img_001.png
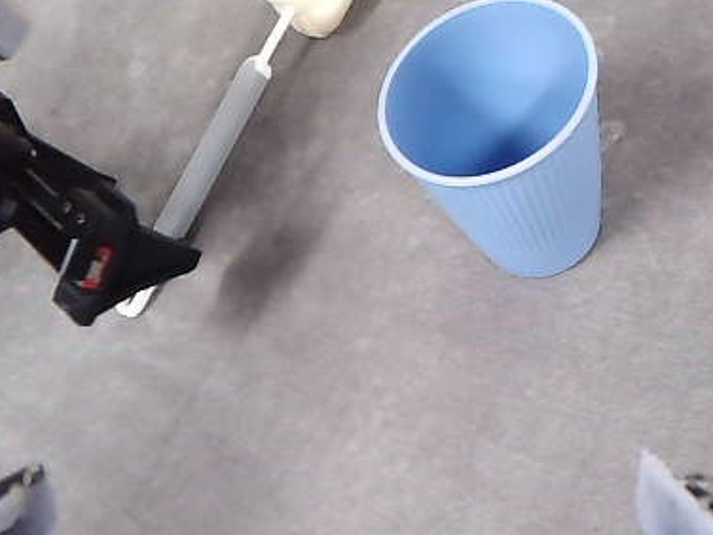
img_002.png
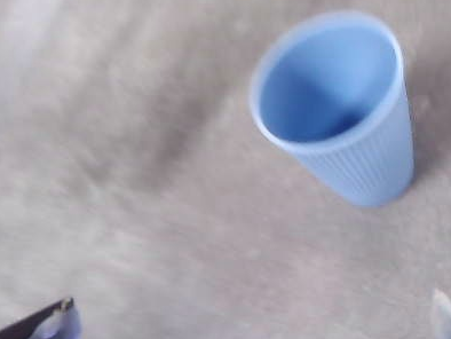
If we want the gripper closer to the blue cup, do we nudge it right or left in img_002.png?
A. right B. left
A
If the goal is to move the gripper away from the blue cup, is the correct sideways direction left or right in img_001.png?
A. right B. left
B
